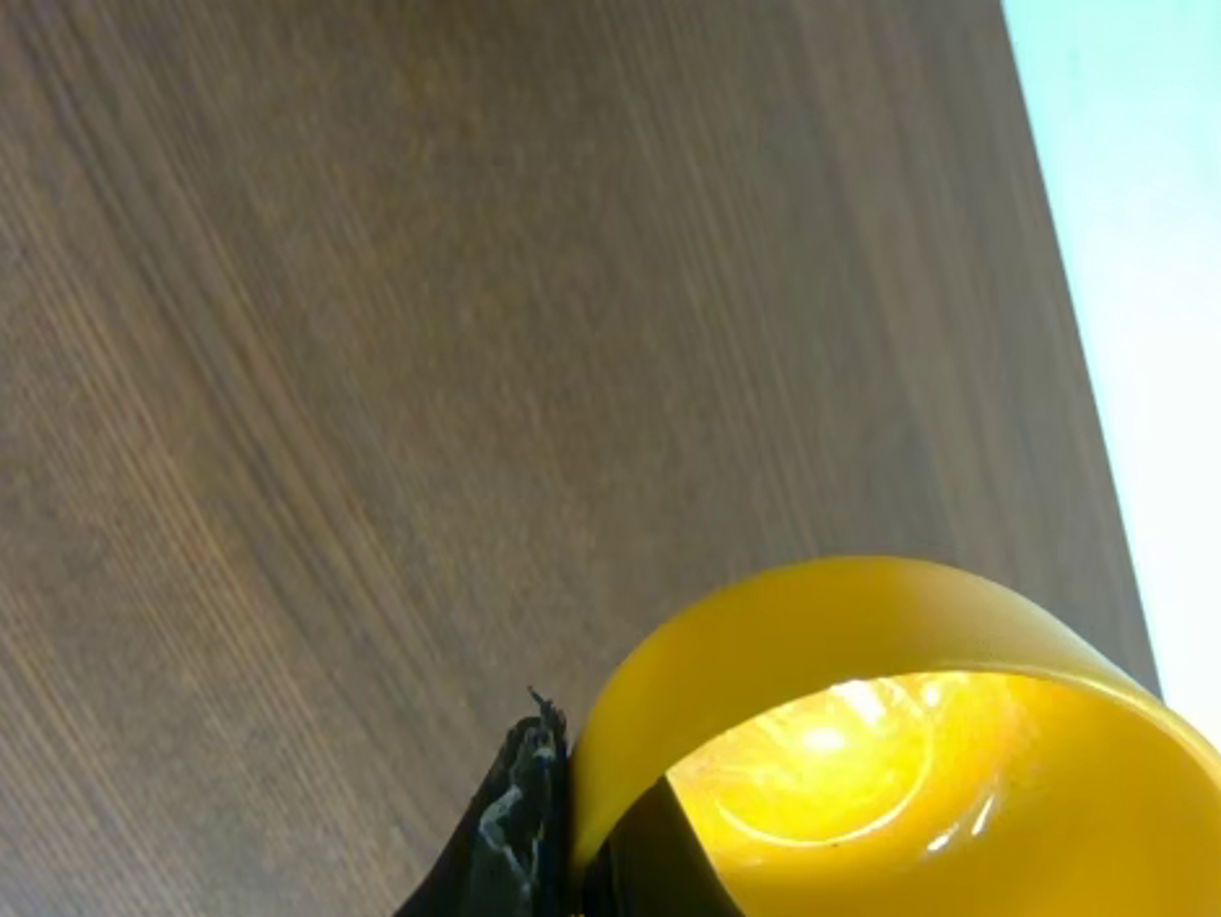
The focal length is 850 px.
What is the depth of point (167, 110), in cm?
21.7
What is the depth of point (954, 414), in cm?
40.0
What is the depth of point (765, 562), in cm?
33.3
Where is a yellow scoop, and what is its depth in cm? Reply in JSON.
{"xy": [939, 780], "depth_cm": 11.7}
